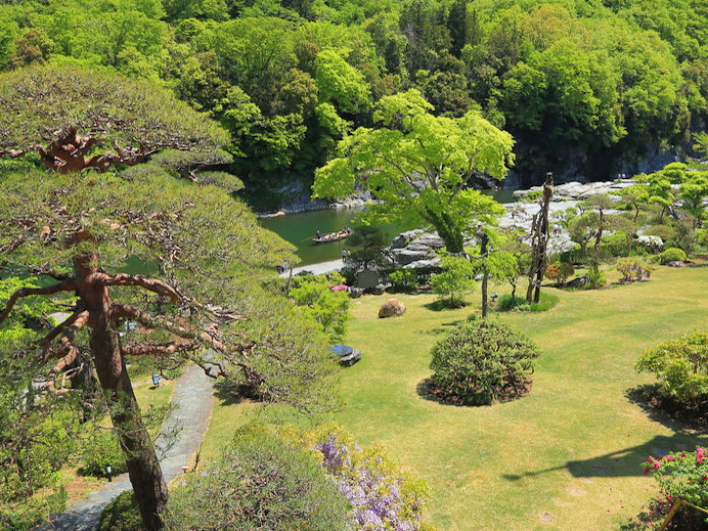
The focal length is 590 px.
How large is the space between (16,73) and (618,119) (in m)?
64.0

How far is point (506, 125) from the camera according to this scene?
195 ft

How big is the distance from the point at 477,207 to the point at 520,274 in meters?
2.98

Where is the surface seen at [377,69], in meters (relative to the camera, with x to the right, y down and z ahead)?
(2.29, -18.38, 54.45)

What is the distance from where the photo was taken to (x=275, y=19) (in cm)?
5429

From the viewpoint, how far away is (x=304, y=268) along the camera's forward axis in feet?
91.2

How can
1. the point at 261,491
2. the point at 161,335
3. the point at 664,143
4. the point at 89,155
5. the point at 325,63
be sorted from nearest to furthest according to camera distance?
1. the point at 261,491
2. the point at 89,155
3. the point at 161,335
4. the point at 325,63
5. the point at 664,143

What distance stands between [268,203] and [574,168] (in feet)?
111

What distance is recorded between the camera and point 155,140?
6811 millimetres

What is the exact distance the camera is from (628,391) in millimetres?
11165

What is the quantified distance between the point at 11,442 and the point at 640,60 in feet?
237

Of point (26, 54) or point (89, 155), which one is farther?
point (26, 54)

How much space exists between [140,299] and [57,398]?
65.1 inches

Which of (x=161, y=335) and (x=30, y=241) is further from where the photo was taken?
(x=161, y=335)

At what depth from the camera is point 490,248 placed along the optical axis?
19784mm

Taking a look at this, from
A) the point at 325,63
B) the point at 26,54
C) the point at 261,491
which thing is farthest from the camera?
the point at 325,63

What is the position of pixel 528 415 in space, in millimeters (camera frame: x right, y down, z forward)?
(3201, 2718, 10676)

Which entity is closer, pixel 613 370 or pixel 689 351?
pixel 689 351

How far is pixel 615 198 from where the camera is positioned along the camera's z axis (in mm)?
32672

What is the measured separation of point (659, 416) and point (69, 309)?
9.69 m

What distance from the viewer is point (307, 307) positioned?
15490 millimetres

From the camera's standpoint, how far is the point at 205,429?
40.0 feet

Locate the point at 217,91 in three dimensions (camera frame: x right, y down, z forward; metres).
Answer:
(-10.37, -13.48, 45.89)
